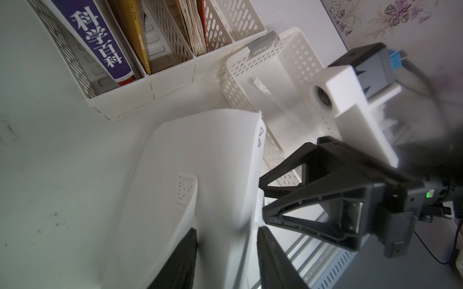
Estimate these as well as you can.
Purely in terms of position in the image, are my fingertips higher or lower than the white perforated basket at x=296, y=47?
lower
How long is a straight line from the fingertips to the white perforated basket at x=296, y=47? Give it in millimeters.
412
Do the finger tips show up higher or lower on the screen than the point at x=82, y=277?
higher
